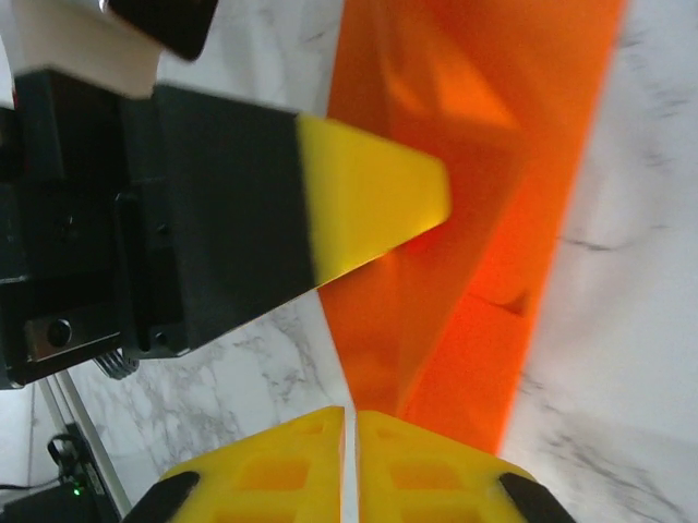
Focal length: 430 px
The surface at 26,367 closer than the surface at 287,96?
Yes.
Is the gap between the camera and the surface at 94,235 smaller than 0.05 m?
No.
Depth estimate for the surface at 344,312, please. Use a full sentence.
The estimated depth of the surface at 344,312 from the camera is 0.151 m.
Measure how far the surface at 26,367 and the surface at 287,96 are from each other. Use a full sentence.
The direct distance between the surface at 26,367 and the surface at 287,96 works out to 0.139 m.
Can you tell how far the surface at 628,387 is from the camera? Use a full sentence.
Measured from the camera, the surface at 628,387 is 0.097 m away.
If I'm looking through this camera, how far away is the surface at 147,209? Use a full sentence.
Relative to the camera, the surface at 147,209 sits at a depth of 0.099 m.
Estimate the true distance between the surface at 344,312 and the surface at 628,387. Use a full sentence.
The segment joining the surface at 344,312 and the surface at 628,387 has a length of 0.086 m.
